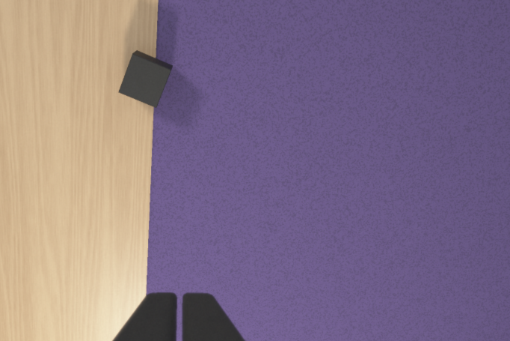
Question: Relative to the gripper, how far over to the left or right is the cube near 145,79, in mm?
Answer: 25 mm left.

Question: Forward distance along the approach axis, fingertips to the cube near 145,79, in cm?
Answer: The cube near 145,79: 25.2 cm.

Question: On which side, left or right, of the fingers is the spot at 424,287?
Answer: The spot at 424,287? right.

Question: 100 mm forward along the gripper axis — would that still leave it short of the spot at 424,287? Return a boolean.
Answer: true

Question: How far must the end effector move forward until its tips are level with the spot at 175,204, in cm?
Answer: Roughly 28.1 cm.

